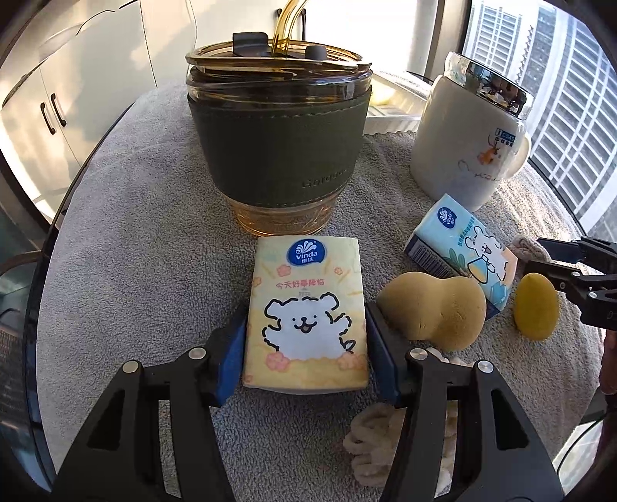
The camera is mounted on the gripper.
Question: Judging from the image, how far is the yellow tissue pack seen at x=307, y=309 from point x=284, y=221?
Answer: 5.1 cm

Question: Estimate how far from the lens point x=304, y=323 is.
Answer: 9.7 cm

Question: the depth at the blue tissue pack seen at x=463, y=247?
Answer: 11.9 cm

Question: At what distance from the camera does point x=501, y=184 appear?
Answer: 20.6 cm

Question: Which is farther from the spot the photo was taken from, the tan gourd-shaped sponge seen at x=436, y=309 or point x=464, y=198?
Answer: point x=464, y=198

Question: Checking: how far is the yellow tissue pack seen at x=307, y=309 from my camera right now?
Answer: 10.0 cm

